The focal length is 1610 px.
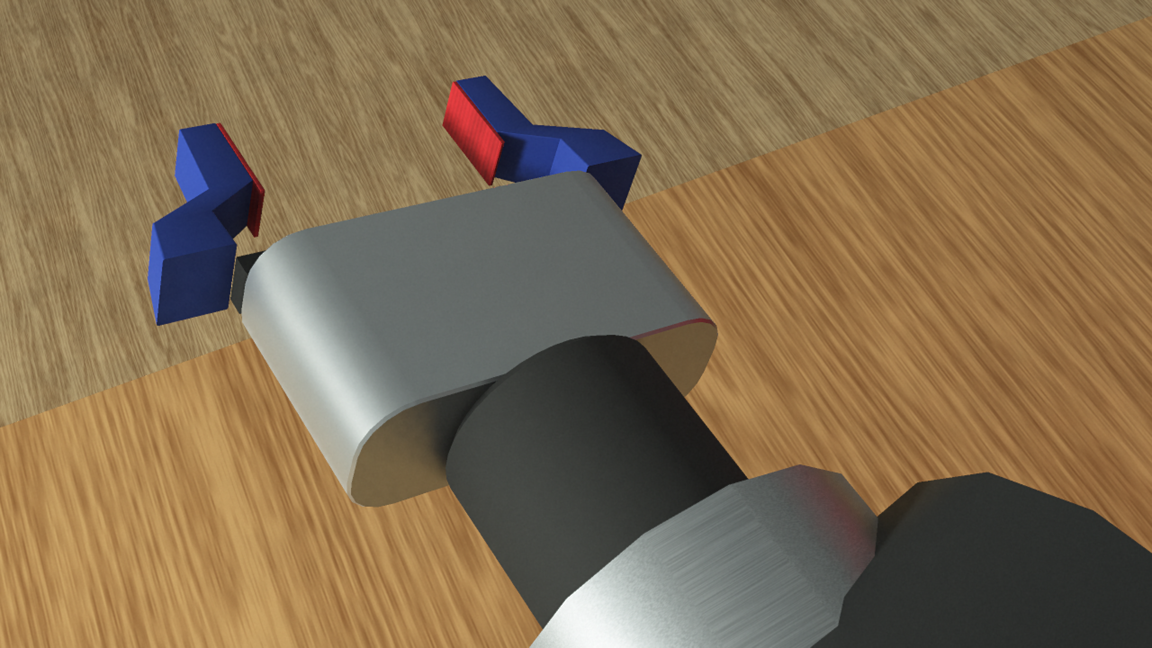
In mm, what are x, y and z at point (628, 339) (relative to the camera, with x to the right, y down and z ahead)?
(11, 3, 347)

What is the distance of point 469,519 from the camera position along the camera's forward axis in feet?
2.545

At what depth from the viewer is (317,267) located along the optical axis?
13.69 inches

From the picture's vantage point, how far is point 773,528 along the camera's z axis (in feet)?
0.965

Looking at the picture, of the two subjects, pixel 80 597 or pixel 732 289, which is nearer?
pixel 80 597

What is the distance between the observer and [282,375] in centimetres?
35.2

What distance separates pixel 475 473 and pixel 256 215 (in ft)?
0.299

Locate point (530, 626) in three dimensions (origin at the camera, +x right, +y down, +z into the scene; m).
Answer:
(-0.021, 0.138, 0.734)

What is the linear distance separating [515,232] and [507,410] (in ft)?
0.184

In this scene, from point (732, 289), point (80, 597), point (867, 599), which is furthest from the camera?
point (732, 289)

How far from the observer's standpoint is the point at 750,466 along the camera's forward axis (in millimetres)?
783

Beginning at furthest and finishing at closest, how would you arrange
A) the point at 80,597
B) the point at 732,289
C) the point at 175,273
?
the point at 732,289, the point at 80,597, the point at 175,273

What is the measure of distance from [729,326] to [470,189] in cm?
128.5

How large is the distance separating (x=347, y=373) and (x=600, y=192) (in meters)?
0.090

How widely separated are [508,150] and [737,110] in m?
1.772

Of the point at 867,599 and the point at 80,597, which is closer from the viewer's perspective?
the point at 867,599

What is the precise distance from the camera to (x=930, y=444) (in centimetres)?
78.3

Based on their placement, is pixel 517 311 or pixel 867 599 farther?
pixel 517 311

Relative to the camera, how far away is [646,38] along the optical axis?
227.1 cm

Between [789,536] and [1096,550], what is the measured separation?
0.053 metres

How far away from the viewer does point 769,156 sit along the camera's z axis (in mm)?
925

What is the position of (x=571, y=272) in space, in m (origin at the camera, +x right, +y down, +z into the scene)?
(-0.001, -0.012, 0.366)

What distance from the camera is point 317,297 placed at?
0.343m
